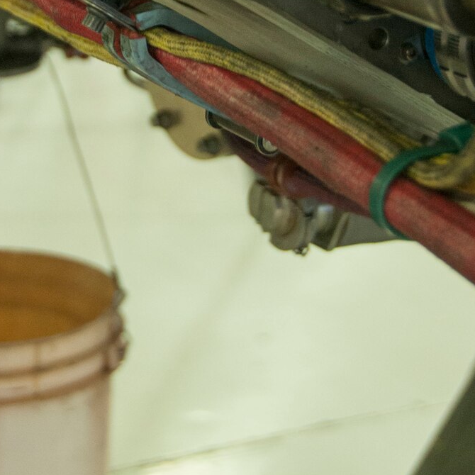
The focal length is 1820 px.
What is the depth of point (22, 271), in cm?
175.2
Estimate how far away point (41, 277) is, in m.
1.739
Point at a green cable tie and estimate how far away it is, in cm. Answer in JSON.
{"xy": [405, 163], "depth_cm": 83.4}
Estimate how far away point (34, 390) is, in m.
1.408
